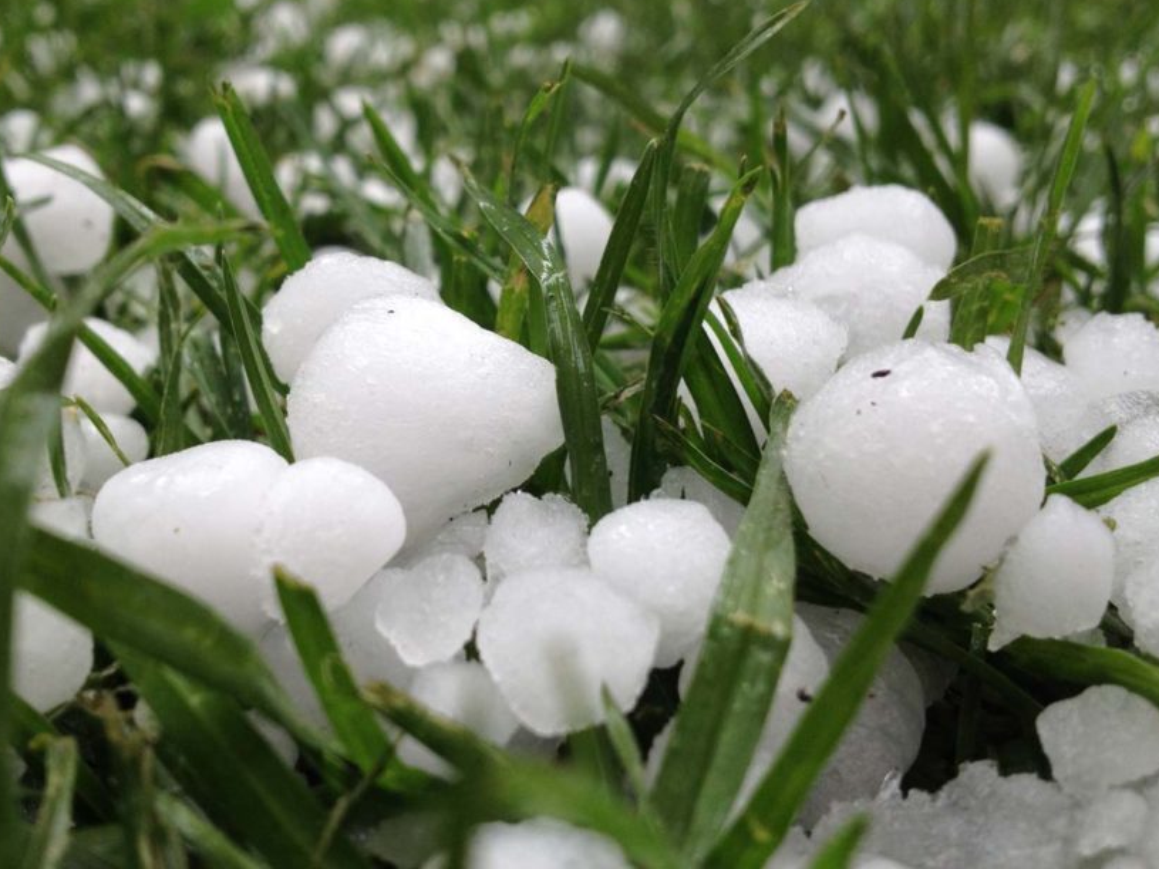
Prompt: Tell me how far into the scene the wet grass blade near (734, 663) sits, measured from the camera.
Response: Approximately 9.4 centimetres.

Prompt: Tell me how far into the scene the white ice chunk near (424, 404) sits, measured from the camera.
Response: Approximately 10.8 centimetres.

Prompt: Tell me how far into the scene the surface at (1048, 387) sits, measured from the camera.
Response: Approximately 11.7 centimetres.

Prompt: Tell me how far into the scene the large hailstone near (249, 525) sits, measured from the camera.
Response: Approximately 10.0 centimetres.

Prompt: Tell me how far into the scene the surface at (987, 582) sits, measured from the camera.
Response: Approximately 10.1 centimetres.

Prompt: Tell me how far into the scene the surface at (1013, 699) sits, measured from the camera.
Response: Approximately 10.6 centimetres.

